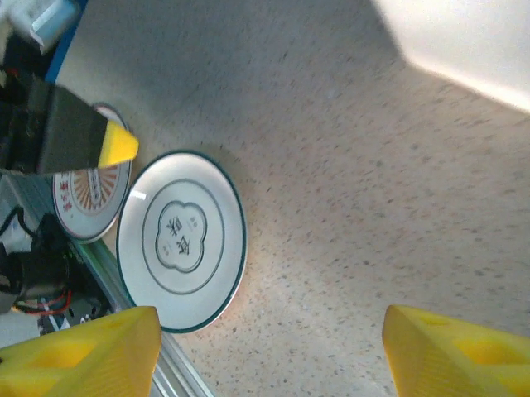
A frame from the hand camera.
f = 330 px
<question>Taking the orange-centred plate located at (x=92, y=194) as the reference, is the plastic bin located at (x=464, y=42) farther or closer from the camera's point of view?</question>
<answer>closer</answer>
<question>Which way along the image's horizontal axis does the plastic bin located at (x=464, y=42) need to go to meet the pale green flower plate located at (x=183, y=240)? Reply with left or right.</question>
<answer>left</answer>
<question>Which way must the pale green flower plate located at (x=183, y=240) move to reach the orange-centred plate located at (x=92, y=194), left or right?</question>
<answer>left</answer>
<question>With the plastic bin located at (x=464, y=42) as the destination, does the pale green flower plate located at (x=183, y=240) travel closer to the camera or farther from the camera?</question>
<answer>closer</answer>
<question>To get to the plastic bin located at (x=464, y=42), what vertical direction in the photo does the orange-centred plate located at (x=92, y=194) need to move in?</question>
<answer>up</answer>
